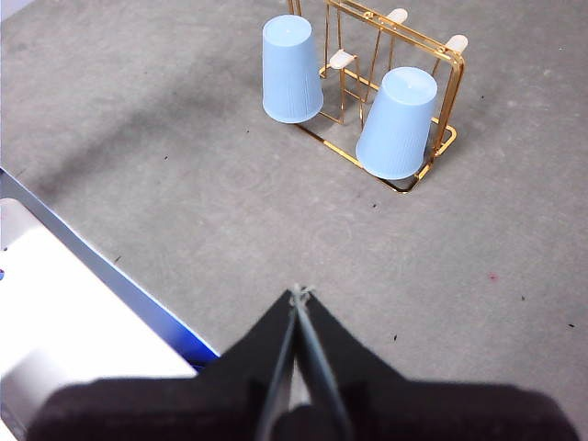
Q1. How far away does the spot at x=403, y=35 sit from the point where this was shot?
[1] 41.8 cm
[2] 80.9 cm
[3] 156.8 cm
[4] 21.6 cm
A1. [1] 41.8 cm

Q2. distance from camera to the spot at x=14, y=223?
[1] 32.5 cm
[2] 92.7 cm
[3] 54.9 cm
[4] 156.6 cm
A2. [3] 54.9 cm

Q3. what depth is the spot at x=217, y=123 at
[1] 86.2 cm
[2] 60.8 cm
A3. [2] 60.8 cm

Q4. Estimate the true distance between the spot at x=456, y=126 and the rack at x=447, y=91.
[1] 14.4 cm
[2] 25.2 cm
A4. [1] 14.4 cm

